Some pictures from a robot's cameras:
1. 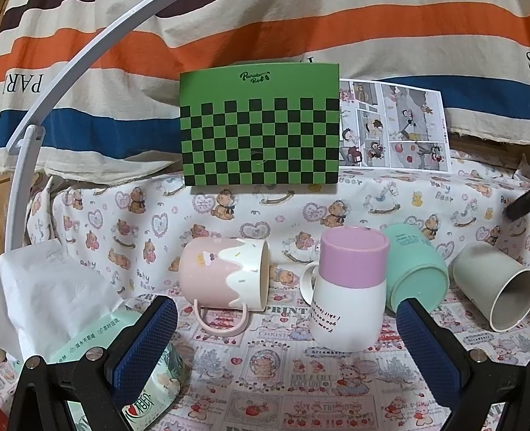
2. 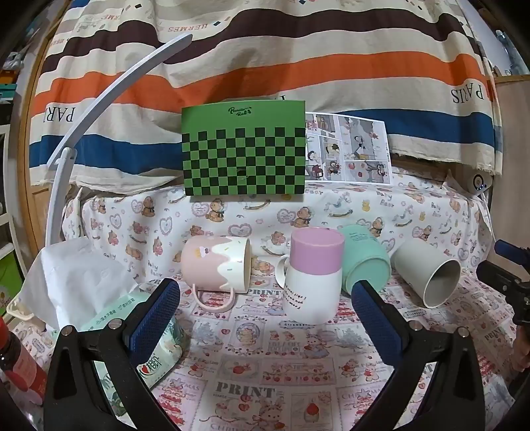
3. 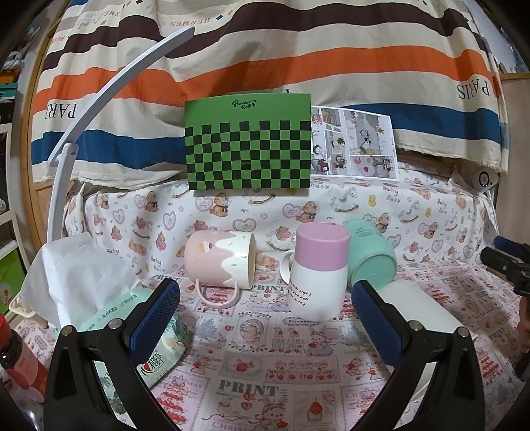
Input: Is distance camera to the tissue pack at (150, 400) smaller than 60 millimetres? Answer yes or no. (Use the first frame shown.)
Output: No.
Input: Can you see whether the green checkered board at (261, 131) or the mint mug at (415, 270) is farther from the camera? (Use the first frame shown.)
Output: The green checkered board is more distant.
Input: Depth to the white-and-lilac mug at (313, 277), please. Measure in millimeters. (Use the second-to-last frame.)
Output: Close to 213 millimetres.
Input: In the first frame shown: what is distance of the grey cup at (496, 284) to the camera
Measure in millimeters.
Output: 188 millimetres or so.
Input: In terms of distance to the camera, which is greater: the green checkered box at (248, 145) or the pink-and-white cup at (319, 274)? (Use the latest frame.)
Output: Looks like the green checkered box.
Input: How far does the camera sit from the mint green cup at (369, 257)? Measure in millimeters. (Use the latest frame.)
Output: 231 millimetres, roughly.
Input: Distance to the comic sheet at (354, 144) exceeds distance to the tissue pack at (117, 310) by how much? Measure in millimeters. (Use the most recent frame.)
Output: Close to 228 millimetres.
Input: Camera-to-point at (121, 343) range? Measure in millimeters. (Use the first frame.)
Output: It's roughly 71 millimetres from the lens.
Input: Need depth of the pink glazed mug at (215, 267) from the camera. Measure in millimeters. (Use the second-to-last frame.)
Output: 256 millimetres or so.
